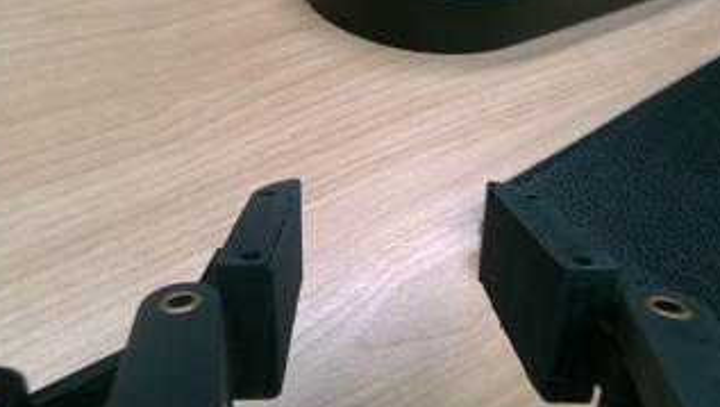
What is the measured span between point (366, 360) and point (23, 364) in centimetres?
9.4

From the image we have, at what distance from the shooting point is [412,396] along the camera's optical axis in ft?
0.446

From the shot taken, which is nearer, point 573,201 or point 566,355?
point 566,355

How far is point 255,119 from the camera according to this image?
0.202 m

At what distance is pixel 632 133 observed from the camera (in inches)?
7.46

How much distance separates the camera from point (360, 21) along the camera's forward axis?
0.242 meters

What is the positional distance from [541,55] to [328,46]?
0.109 m

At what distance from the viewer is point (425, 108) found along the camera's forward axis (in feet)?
0.712

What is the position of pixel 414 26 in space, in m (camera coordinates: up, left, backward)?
(0.085, -0.026, -0.234)

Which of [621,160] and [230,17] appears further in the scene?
[230,17]

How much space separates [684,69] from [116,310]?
0.922ft

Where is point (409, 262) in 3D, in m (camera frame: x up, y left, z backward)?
(-0.019, -0.016, -0.164)

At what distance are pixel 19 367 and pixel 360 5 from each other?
19.8cm

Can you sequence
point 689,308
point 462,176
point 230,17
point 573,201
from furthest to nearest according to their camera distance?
point 230,17 > point 462,176 > point 573,201 > point 689,308

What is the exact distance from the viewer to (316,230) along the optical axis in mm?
169

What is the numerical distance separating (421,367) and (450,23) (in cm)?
16.2

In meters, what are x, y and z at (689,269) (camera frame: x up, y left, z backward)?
(-0.020, -0.099, -0.150)

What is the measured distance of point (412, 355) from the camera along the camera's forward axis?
14.3 centimetres

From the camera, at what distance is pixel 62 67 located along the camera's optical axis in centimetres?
21.5

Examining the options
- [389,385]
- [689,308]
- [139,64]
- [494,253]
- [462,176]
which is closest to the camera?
[689,308]

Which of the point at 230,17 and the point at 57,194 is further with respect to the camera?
the point at 230,17

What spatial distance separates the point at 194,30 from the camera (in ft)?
0.791

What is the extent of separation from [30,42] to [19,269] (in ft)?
0.436
